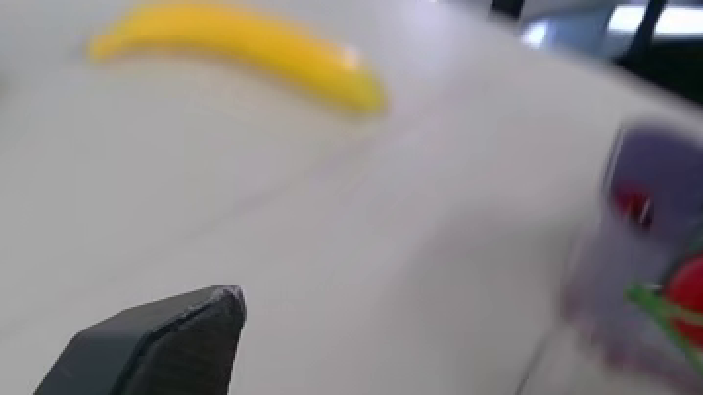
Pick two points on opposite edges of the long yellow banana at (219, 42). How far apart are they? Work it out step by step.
Real size: about 16.5 cm
Opposite edges: (121, 22), (374, 74)
Apparent size = sqrt((374 - 121)^2 + (74 - 22)^2) = 258 px
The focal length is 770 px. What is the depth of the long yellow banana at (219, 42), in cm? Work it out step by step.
Distance from the camera = focal length * real size / apparent size = 770 * 16.5 / 258 = 49.2 cm
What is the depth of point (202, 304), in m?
0.087
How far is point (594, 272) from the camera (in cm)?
36.2
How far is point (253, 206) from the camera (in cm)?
39.9
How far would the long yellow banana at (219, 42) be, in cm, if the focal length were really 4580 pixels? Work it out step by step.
Distance from the camera = focal length * real size / apparent size = 4580 * 16.5 / 258 = 292.9 cm
